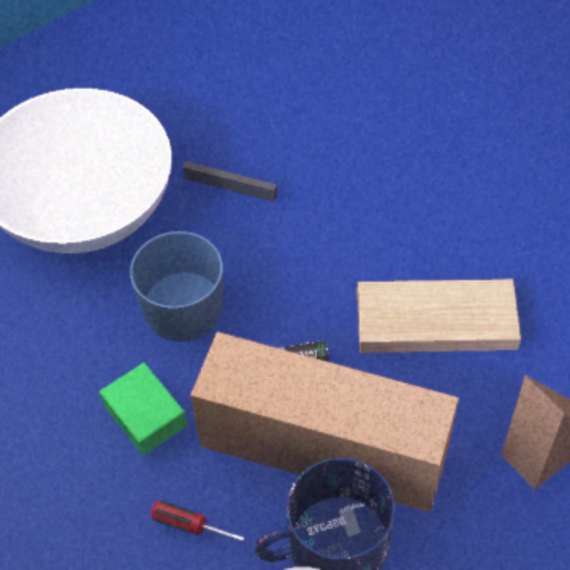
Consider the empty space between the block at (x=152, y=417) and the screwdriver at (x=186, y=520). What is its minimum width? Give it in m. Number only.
0.053
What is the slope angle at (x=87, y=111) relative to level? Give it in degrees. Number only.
66
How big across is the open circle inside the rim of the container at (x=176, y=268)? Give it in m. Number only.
0.084
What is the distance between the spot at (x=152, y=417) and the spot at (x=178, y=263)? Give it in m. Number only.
0.176
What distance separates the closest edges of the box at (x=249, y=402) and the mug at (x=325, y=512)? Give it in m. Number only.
0.006
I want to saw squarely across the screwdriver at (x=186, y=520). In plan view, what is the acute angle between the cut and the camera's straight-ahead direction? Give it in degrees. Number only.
21
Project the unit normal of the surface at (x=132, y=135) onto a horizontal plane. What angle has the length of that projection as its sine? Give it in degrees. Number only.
59
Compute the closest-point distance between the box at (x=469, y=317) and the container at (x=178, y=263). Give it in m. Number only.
0.133
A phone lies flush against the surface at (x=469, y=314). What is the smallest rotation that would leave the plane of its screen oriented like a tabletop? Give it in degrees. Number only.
0
